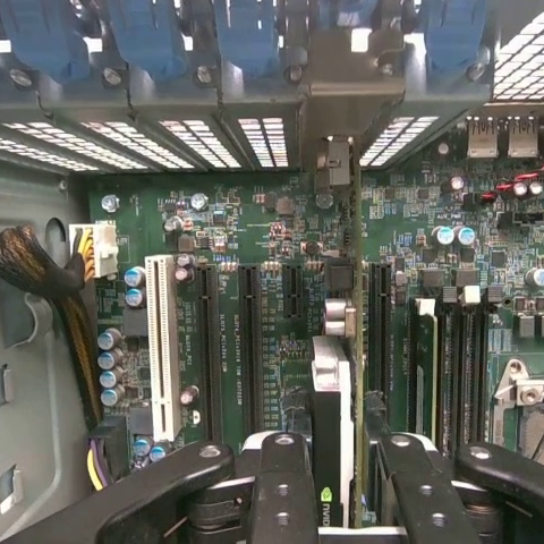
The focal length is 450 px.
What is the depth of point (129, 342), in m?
0.214
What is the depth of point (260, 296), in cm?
21.3
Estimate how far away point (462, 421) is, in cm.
21.8
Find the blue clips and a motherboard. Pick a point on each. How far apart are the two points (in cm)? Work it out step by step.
Blue clips: pixel (149, 34), depth ≈ 8.5 cm
Motherboard: pixel (227, 237), depth ≈ 21.1 cm
Offset across the image ≈ 2.9 cm
Depth offset = 21.1 − 8.5 = 12.6 cm
Total distance = √(offset across the image² + depth offset²) = √(2.9² + 12.6²) = 12.9 cm
